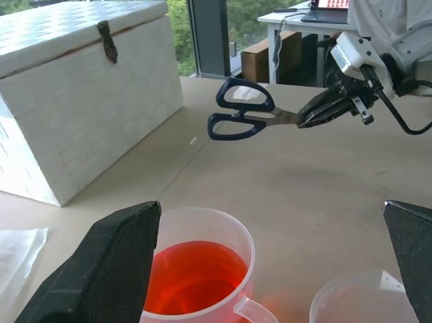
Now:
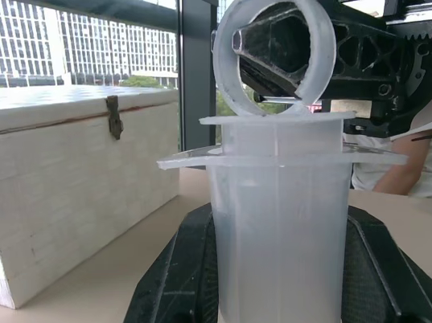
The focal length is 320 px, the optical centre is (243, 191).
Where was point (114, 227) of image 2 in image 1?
[127, 141]
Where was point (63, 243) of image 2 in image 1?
[86, 157]
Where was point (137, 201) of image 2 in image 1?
[144, 116]
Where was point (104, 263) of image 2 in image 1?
[122, 171]
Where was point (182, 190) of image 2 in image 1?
[186, 102]
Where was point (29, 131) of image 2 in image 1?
[37, 68]
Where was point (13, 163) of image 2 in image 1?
[32, 97]
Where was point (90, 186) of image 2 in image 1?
[99, 107]
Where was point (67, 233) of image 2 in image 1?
[88, 149]
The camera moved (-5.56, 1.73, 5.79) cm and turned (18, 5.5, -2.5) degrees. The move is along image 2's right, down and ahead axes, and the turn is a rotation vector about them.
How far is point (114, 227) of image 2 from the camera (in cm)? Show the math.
Match in image 1: (127, 141)
Lens distortion: small
Without the rotation = (127, 141) rotated by (-18, -5.5, 2.5) degrees = (91, 236)
Shift in x = 91 - 114 = -23 px
Pixels from centre = 91 - 243 = -152 px
Depth = (focal length * move right - pixels from centre * move ahead) / shift = (320 * (-5.56) - (-152) * 5.79) / (-23) = (-1779.2 - (-880.08)) / (-23) = -899.12 / (-23) = 39.1 cm
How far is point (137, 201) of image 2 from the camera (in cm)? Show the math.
Match in image 1: (144, 116)
Lens distortion: small
Without the rotation = (144, 116) rotated by (-18, -5.5, 2.5) degrees = (113, 212)
Shift in x = 113 - 137 = -24 px
Pixels from centre = 113 - 243 = -130 px
Depth = (focal length * move right - pixels from centre * move ahead) / shift = (320 * (-5.56) - (-130) * 5.79) / (-24) = (-1779.2 - (-752.7)) / (-24) = -1026.5 / (-24) = 42.8 cm
